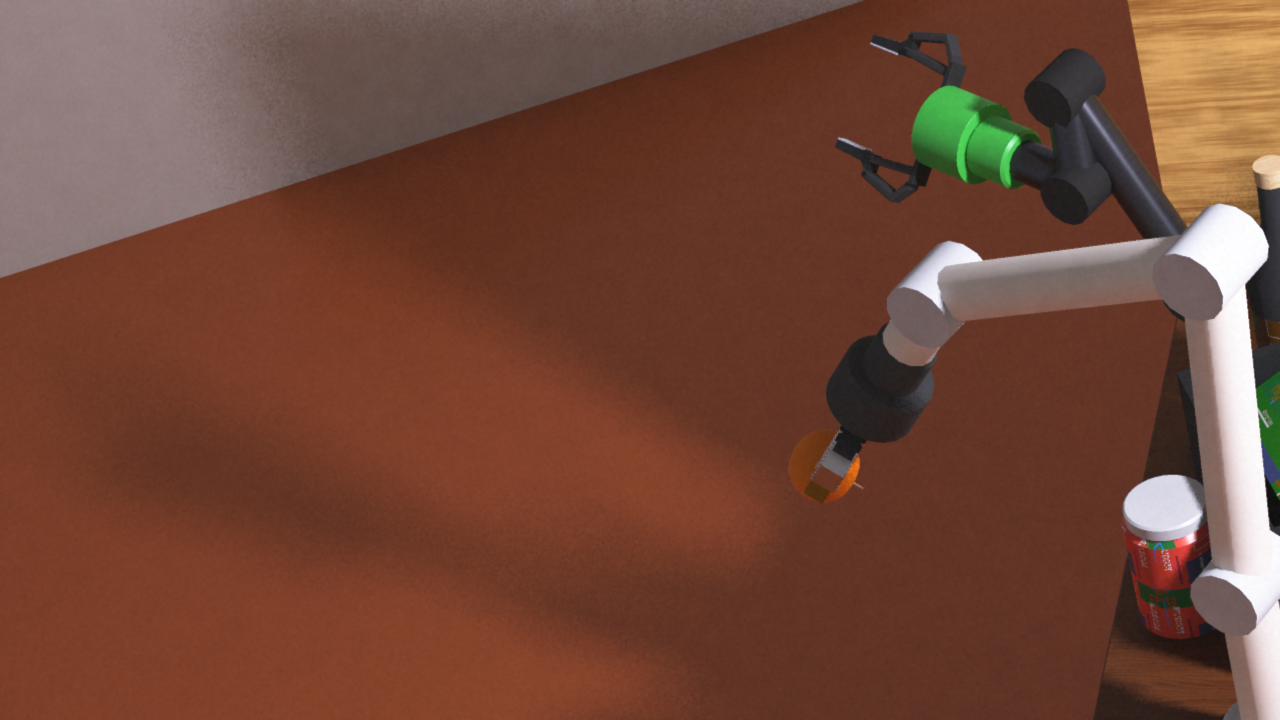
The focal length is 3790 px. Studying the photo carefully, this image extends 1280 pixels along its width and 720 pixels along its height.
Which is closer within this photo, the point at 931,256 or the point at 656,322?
the point at 931,256

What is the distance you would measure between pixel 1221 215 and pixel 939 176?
2526 millimetres

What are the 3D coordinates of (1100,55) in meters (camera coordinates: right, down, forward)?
(0.682, -0.451, 5.611)

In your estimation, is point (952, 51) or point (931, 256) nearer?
point (931, 256)

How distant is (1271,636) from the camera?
315.6 centimetres

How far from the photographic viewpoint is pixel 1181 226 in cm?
347.6

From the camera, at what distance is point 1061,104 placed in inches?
135.18

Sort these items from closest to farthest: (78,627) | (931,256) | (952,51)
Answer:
(931,256) < (952,51) < (78,627)

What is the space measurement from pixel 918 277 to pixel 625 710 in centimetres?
158.8

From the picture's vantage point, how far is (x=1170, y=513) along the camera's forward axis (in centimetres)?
333.4

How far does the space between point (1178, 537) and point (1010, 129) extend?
0.43 metres

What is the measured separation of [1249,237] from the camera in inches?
115.22

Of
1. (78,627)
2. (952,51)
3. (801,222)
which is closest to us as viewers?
(952,51)

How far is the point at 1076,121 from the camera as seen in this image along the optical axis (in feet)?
11.31

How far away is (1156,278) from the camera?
2938 mm

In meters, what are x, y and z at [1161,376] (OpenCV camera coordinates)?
(0.683, 0.022, 4.961)

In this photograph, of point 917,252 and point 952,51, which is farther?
point 917,252

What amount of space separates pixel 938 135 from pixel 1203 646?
540 mm

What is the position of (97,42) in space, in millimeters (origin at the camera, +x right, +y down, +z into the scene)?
(-809, -474, 5652)

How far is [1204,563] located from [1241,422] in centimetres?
35.8

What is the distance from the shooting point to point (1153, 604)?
337.7 centimetres

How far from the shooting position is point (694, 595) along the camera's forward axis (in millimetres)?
4824

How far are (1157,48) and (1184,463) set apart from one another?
0.41 meters
